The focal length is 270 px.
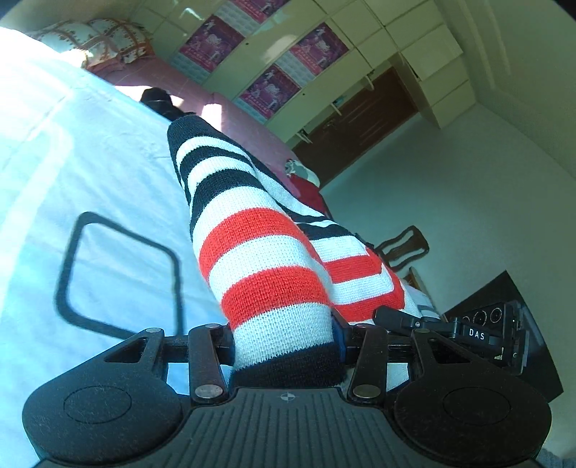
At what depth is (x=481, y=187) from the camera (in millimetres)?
2290

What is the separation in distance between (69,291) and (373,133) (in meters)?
3.739

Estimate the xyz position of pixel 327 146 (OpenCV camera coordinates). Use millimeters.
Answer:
(494, -1337, 3321)

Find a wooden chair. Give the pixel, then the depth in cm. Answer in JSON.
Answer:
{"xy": [403, 248], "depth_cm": 262.6}

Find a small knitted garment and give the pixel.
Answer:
[251, 234]

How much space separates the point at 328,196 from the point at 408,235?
1.418 meters

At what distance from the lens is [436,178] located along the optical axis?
2.707 metres

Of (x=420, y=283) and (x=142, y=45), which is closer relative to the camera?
(x=142, y=45)

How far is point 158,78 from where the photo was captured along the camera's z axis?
1171 millimetres

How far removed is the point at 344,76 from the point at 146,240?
2675mm

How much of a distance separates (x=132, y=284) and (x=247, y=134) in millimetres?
1510

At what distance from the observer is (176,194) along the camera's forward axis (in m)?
0.313

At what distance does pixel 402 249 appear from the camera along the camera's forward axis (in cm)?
262.9

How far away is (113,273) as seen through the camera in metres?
0.188

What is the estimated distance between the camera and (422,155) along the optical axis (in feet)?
9.602

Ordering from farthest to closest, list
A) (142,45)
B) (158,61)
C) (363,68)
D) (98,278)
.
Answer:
(363,68) > (158,61) > (142,45) > (98,278)

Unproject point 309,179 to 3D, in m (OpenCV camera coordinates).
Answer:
(0.127, -0.454, 1.709)

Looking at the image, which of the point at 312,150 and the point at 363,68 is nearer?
the point at 363,68

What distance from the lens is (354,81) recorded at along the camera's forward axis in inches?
89.39
